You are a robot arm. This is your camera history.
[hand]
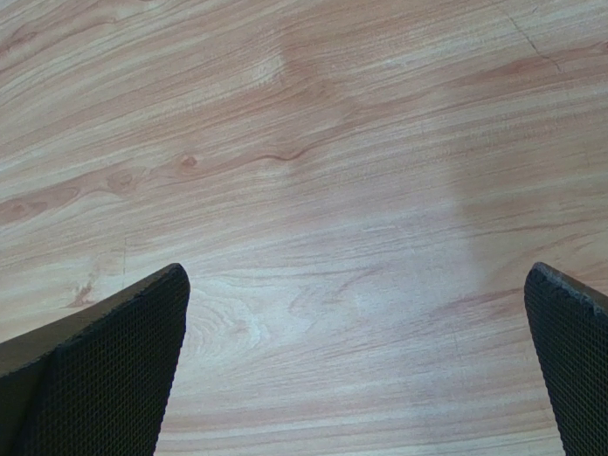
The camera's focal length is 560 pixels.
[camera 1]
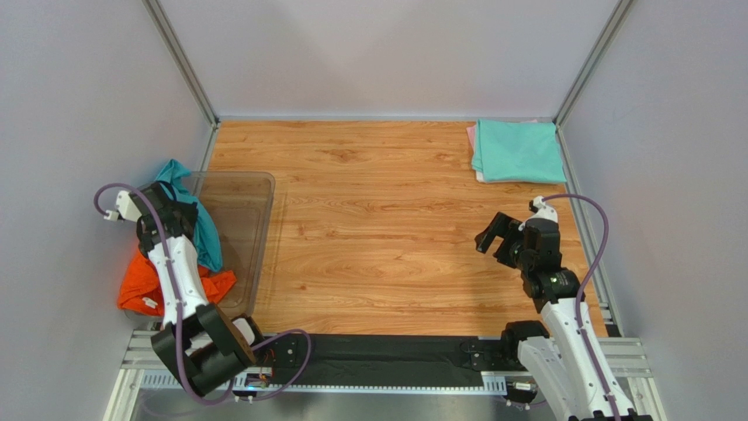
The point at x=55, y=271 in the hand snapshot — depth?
The depth of the point at x=55, y=271 in the hand snapshot is 35.7 centimeters.
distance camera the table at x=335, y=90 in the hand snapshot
The range from the camera to the table at x=335, y=90 in the hand snapshot is 26.2 centimeters.
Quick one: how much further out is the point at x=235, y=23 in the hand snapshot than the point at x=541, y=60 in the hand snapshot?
Along the optical axis, the point at x=235, y=23 in the hand snapshot is offset behind the point at x=541, y=60 in the hand snapshot by 6.7 centimeters.
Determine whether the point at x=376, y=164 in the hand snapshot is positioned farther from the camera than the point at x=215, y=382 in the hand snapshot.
No.
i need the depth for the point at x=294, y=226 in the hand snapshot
Looking through the camera, the point at x=294, y=226 in the hand snapshot is about 27.8 centimeters away.
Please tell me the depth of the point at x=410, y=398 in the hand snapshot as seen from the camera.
The distance from the camera to the point at x=410, y=398 in the hand snapshot comes out to 25.6 centimeters.
